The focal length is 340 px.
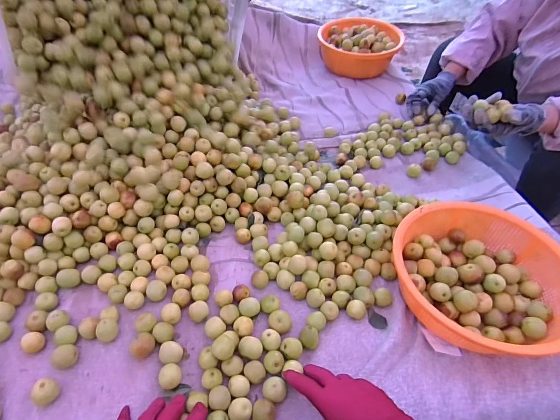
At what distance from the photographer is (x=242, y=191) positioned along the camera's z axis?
0.672 metres

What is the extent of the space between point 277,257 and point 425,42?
6.817ft

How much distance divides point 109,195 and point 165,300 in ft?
0.700

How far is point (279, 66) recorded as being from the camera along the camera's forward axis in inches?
44.36

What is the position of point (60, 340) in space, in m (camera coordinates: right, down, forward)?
(-0.310, 0.184, 0.454)

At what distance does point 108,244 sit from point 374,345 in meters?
0.472

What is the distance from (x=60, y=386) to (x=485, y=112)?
83.8cm

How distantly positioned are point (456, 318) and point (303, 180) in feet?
1.215

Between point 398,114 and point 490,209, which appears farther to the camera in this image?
point 398,114

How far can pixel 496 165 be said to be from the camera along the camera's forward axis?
1120mm

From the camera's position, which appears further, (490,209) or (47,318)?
(490,209)

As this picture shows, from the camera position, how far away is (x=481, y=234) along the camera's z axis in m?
0.704

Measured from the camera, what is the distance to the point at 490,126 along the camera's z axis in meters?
0.681

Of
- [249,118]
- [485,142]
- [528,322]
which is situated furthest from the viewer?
[485,142]

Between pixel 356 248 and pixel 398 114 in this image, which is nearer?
pixel 356 248

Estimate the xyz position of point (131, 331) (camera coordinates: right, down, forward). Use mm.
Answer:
(-222, 181, 487)

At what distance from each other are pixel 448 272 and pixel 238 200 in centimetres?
38.5

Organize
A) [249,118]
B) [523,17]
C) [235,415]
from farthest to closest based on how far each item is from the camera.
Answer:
[523,17]
[249,118]
[235,415]

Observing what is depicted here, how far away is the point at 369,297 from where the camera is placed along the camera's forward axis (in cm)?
54.3

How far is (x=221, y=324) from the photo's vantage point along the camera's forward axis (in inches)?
19.42

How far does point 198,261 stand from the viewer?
572 millimetres

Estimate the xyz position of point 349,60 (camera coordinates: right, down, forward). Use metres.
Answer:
(0.214, -0.462, 1.093)

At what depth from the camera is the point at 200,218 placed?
0.626 m
